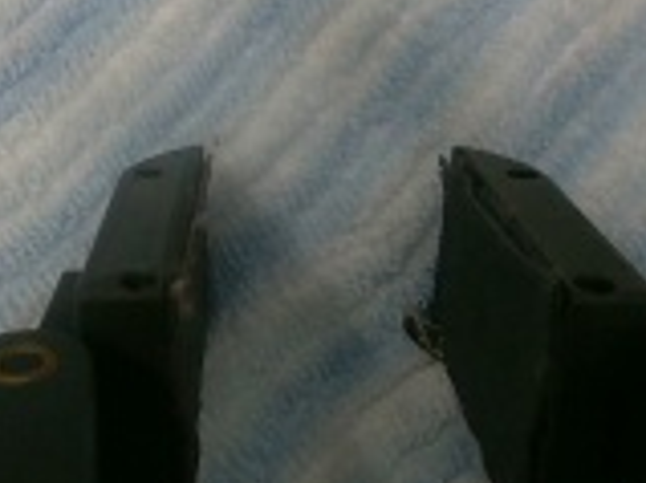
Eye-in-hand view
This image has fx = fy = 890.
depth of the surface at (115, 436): 7 cm
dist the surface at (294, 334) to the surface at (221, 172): 2 cm
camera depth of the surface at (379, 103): 11 cm
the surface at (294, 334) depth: 10 cm
